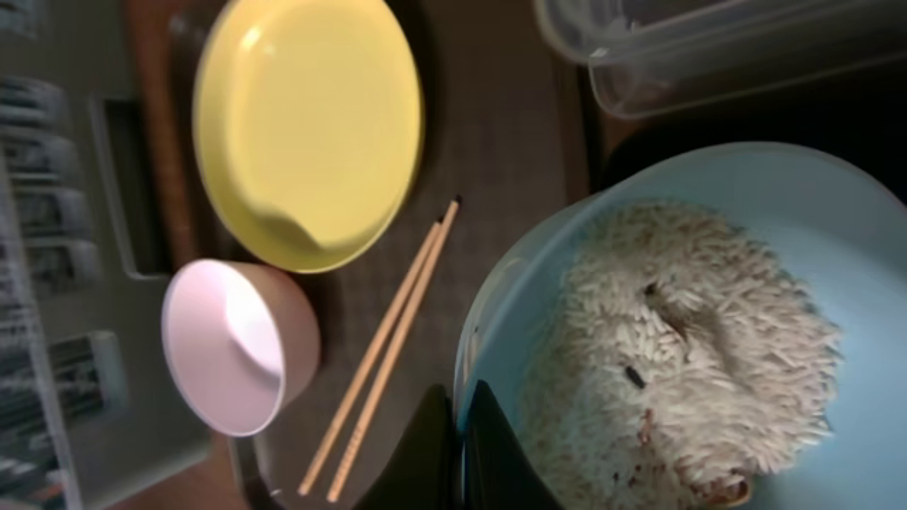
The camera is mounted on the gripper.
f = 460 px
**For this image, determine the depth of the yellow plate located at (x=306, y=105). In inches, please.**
Its depth is about 12 in.

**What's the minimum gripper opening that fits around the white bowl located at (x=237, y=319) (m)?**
Roughly 0.12 m.

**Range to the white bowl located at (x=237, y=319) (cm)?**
Around 35 cm.

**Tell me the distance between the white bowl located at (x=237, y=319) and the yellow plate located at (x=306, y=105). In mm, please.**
About 171 mm, straight-line.

